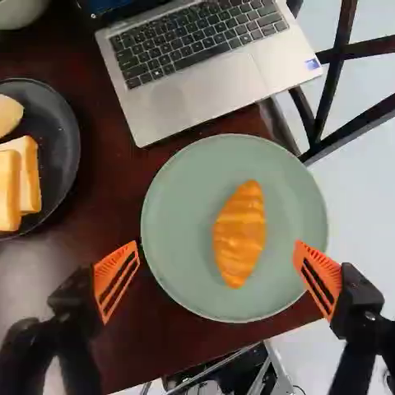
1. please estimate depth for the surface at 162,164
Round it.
30 cm
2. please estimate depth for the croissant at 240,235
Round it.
23 cm
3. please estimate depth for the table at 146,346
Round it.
26 cm
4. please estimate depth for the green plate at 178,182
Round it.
28 cm
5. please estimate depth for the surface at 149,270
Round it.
28 cm
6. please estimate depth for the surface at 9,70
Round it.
35 cm
